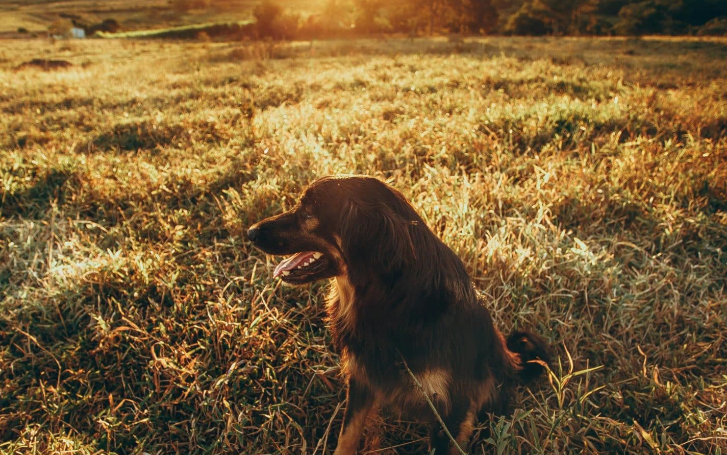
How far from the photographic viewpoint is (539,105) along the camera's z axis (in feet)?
21.5

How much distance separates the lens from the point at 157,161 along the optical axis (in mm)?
4955

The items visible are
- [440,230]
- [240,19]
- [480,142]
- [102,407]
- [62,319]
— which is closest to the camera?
[102,407]

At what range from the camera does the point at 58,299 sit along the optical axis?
275 centimetres

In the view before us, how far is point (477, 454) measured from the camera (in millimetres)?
2098

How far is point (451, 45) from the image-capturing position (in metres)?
19.2

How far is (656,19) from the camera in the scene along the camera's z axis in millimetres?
19952

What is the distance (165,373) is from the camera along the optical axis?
7.79 ft

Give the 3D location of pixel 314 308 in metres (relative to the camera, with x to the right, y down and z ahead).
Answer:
(-0.34, 0.56, 2.84)

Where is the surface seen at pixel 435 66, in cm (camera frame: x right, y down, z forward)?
(194, -437, 1226)

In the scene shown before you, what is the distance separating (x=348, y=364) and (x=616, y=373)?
1641 mm

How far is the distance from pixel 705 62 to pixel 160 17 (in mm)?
47420

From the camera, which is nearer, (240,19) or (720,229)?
(720,229)

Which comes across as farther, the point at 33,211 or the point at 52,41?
the point at 52,41

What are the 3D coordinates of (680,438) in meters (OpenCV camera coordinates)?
(1.55, 1.04, 2.06)

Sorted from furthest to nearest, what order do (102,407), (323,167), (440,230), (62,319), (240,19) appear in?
(240,19), (323,167), (440,230), (62,319), (102,407)

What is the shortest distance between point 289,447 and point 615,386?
1.87 meters

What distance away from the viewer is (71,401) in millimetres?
2219

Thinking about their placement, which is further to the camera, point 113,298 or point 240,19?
point 240,19

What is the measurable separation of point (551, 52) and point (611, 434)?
54.6 ft

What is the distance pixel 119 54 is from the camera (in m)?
20.8

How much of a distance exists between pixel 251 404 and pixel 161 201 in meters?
2.45

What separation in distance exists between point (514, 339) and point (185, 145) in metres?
4.78
